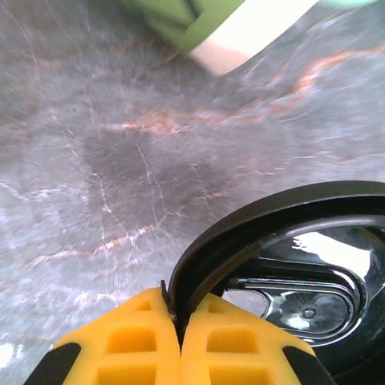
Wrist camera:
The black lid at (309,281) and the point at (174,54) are 0.108 m apart.
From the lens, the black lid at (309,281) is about 0.093 m away.
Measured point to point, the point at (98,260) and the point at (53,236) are 0.023 m apart.
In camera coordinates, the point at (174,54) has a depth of 0.140 m.
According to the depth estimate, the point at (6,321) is 0.137 m from the camera.
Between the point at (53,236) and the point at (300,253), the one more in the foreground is the point at (300,253).
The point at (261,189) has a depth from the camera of 0.158 m.
